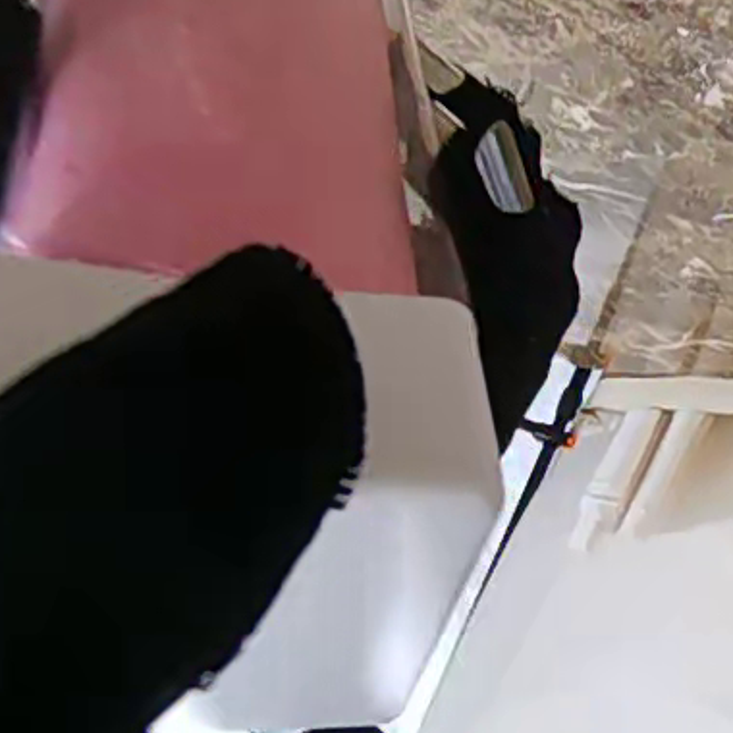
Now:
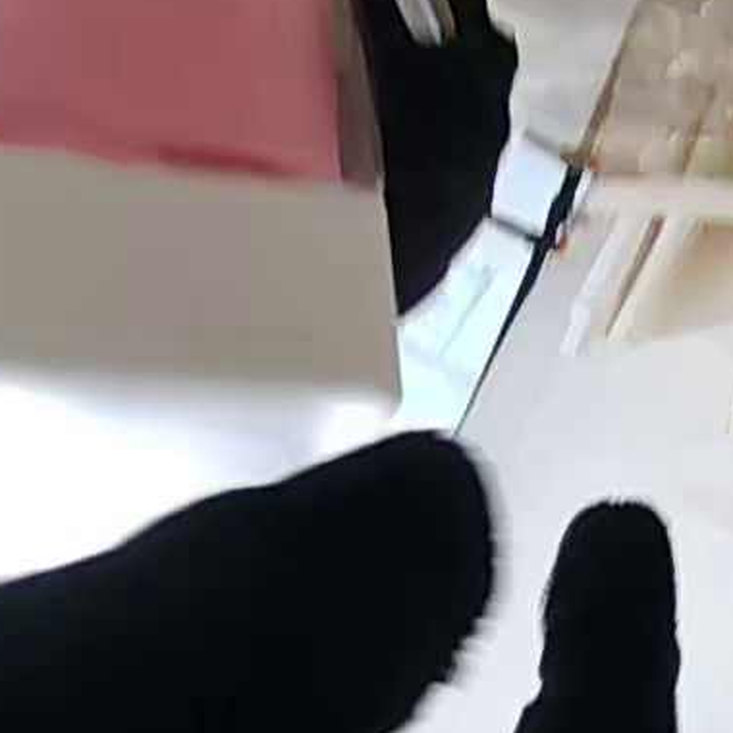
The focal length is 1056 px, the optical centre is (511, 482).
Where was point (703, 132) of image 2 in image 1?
[710, 333]
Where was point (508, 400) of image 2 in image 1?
[517, 594]
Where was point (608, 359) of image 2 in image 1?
[617, 555]
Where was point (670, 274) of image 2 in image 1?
[680, 468]
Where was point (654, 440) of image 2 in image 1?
[669, 636]
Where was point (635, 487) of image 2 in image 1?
[651, 684]
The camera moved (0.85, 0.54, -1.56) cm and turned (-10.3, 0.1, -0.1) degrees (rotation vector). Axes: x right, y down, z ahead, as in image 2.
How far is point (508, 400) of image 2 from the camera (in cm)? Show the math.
Match in image 1: (517, 594)
Lens distortion: small
Without the rotation = (517, 594) rotated by (10.3, -0.1, 0.1) degrees = (515, 404)
Shift in x = 515 − 508 = 7 px, too small to triangulate
Estimated depth ≈ 121.7 cm
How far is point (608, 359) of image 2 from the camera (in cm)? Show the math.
Match in image 1: (617, 555)
Lens distortion: small
Without the rotation = (617, 555) rotated by (10.3, -0.1, 0.1) degrees = (616, 365)
Shift in x = 616 − 608 = 8 px, too small to triangulate
Estimated depth ≈ 108.1 cm
